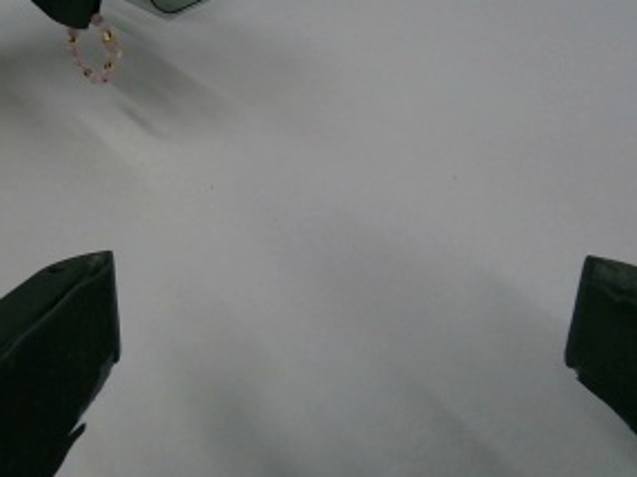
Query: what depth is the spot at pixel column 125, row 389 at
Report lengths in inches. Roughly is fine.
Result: It's 5 in away.
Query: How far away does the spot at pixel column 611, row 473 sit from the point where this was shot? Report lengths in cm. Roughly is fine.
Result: I'd say 12 cm.
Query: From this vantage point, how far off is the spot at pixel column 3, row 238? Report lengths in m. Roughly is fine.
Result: Around 0.18 m.
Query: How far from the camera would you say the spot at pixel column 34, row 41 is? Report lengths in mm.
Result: 291 mm.
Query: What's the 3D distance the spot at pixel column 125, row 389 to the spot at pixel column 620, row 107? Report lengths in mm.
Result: Roughly 208 mm.
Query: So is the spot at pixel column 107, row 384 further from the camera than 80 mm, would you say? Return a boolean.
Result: True
